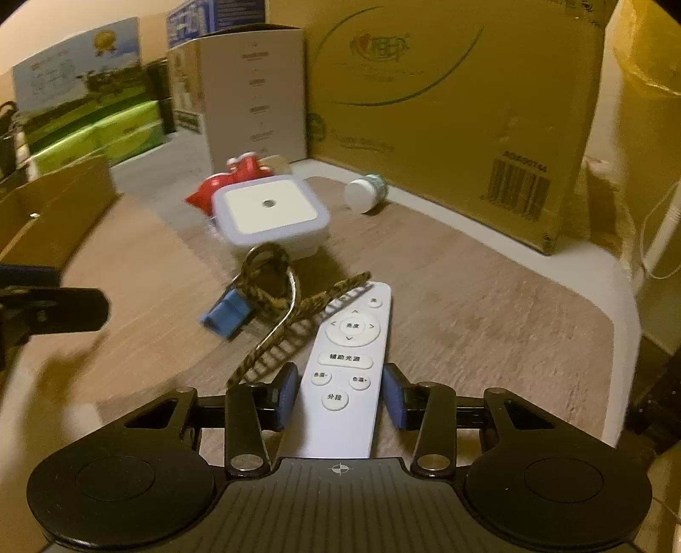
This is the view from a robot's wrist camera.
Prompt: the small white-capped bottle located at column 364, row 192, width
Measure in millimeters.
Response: 42 millimeters.

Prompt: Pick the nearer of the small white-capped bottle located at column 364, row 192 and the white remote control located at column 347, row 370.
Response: The white remote control.

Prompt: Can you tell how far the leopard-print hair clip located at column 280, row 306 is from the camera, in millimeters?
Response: 167 millimeters.

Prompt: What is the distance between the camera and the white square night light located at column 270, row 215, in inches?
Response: 7.1 inches.

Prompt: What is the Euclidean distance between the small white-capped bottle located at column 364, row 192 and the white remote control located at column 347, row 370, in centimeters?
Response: 18.3 centimeters.

